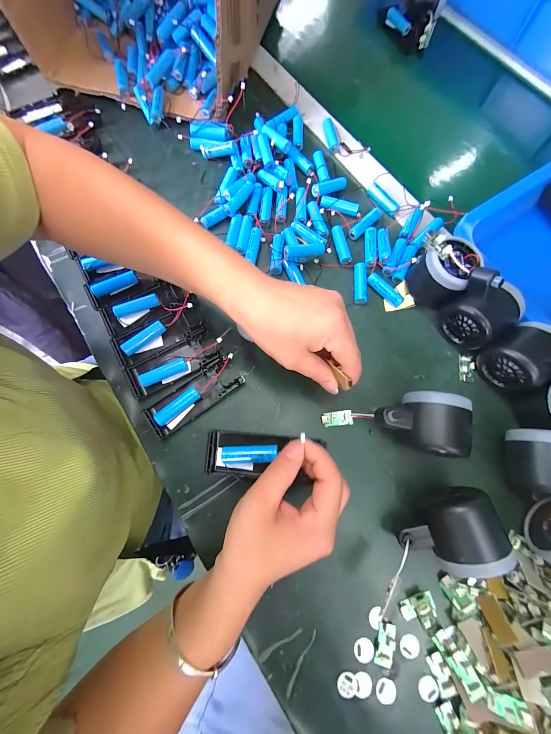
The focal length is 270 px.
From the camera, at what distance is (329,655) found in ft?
0.773

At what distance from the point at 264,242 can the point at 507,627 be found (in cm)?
44.4

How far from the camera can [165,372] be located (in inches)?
11.32

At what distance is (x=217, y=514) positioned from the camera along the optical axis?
0.263 metres

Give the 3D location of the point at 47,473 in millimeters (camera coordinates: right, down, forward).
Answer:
(-152, 71, 180)

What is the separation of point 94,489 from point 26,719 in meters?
0.124

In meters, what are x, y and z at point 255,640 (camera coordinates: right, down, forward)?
(-0.017, 0.239, 0.236)

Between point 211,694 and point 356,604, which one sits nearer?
point 356,604

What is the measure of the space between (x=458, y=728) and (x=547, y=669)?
0.285 ft

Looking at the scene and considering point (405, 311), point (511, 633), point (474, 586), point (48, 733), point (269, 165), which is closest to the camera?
point (48, 733)

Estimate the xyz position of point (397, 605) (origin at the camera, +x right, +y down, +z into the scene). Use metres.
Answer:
(0.111, 0.217, 0.245)

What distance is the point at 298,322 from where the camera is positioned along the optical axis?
0.626 feet

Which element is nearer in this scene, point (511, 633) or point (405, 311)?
point (511, 633)

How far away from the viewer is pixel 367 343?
12.30 inches

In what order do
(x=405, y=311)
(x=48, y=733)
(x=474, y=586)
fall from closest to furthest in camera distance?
1. (x=48, y=733)
2. (x=474, y=586)
3. (x=405, y=311)

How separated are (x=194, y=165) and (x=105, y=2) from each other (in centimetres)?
29.6

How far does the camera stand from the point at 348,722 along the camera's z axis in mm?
221

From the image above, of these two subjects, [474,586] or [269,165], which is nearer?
[474,586]

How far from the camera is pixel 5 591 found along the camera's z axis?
0.478 ft

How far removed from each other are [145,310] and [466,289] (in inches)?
13.70

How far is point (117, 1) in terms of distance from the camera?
39.7 centimetres

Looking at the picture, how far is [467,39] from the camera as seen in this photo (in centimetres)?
44.0

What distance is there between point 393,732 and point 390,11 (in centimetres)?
91.0
